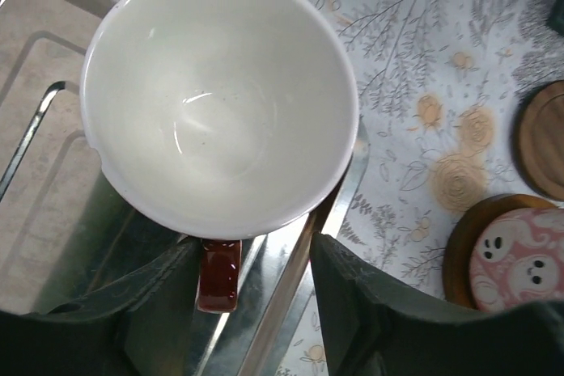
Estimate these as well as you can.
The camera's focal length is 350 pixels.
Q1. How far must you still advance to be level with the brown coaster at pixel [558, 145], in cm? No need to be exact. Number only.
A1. 11

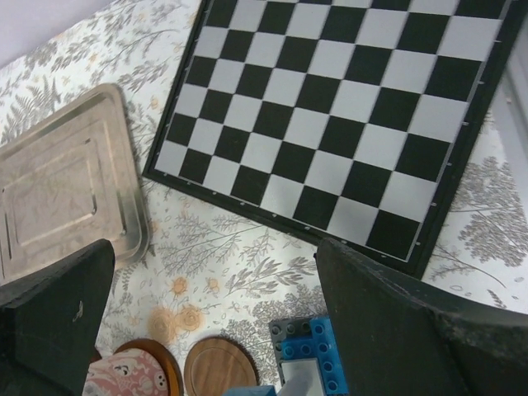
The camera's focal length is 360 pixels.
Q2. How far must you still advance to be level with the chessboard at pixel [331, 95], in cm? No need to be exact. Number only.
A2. 22

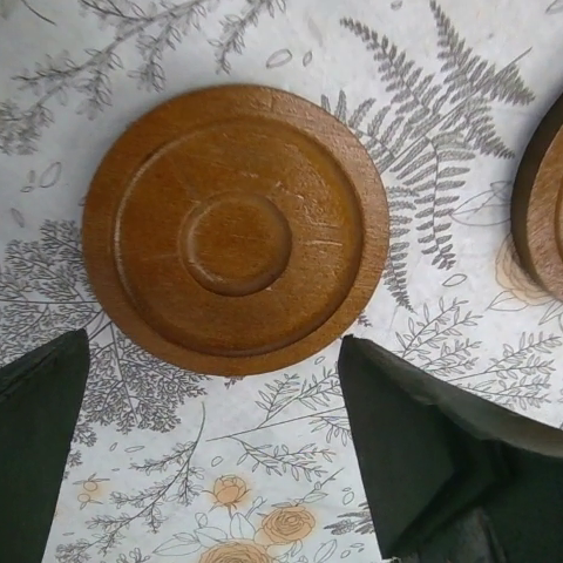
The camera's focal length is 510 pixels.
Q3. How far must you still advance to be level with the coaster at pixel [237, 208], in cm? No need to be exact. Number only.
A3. 5

